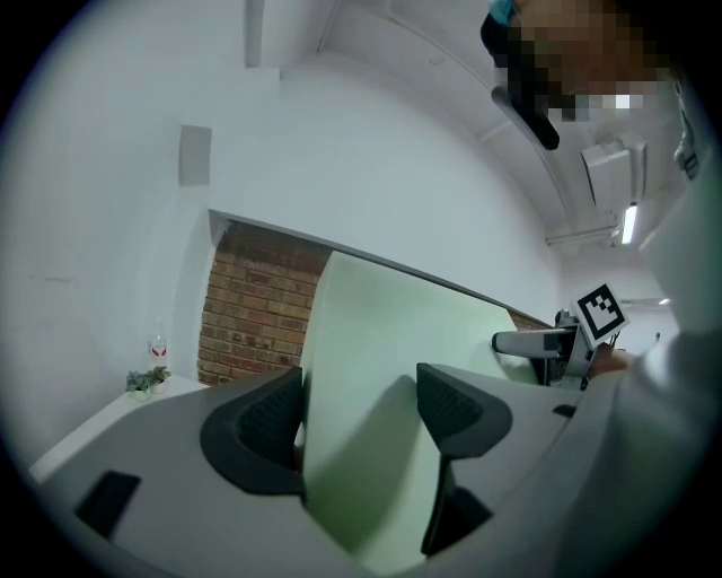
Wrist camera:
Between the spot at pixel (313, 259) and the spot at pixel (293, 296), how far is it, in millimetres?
About 203 mm.
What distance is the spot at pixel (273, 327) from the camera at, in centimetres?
The depth is 73.9 cm.
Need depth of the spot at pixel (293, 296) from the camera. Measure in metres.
Looks like 0.779 m.
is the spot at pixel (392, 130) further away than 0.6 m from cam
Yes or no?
Yes
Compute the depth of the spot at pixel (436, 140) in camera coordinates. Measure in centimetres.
Around 98.8 cm.
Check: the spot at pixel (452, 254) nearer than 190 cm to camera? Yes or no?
Yes
